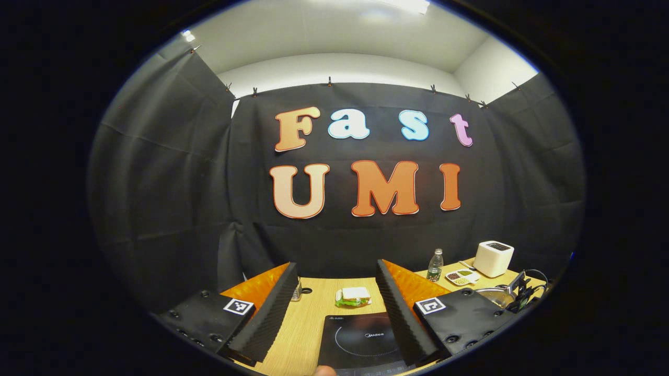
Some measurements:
How far from the camera would you say the spot at pixel (399, 139) is? Answer in mm. Just the number. -> 849
In this picture, how far from the camera is the spot at pixel (326, 168)? Answer in mm. Just the number. -> 847
Need depth of the spot at pixel (463, 208) from the camera. Answer in mm. Just the number. -> 791
